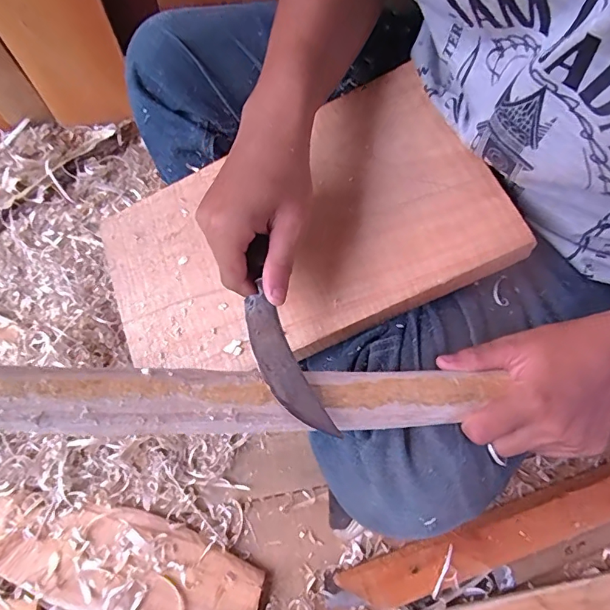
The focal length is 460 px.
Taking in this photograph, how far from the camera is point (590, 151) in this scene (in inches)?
10.09

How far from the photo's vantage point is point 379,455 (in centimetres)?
30.3

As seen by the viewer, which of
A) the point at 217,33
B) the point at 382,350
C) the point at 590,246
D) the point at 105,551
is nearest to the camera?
the point at 382,350

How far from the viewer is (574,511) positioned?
49.7cm

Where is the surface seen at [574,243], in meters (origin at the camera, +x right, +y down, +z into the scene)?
(0.220, -0.050, 0.375)

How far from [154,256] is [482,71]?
0.304 m

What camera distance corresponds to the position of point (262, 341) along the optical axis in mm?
294

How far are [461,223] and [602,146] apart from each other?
112 mm

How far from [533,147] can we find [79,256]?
51.2 centimetres

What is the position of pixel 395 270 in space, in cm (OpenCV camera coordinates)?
(6.9, -2.6, 35.0)

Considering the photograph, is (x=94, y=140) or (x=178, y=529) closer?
(x=178, y=529)

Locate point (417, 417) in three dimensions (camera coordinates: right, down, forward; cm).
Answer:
(7.4, 7.3, 30.1)

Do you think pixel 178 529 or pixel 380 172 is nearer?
pixel 380 172

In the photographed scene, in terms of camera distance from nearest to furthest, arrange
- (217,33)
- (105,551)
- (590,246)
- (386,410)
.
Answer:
(386,410), (590,246), (217,33), (105,551)

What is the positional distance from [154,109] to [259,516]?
1.436ft

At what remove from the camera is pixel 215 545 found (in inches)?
19.54

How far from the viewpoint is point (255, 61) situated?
0.430 meters

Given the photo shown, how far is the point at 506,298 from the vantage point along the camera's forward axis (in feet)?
1.228

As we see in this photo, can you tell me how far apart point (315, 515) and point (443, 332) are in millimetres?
291

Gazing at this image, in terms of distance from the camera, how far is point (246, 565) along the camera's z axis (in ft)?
1.620

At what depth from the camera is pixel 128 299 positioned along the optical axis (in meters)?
0.405

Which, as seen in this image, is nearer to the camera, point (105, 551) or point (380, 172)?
point (380, 172)

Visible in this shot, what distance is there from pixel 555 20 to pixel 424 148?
131mm
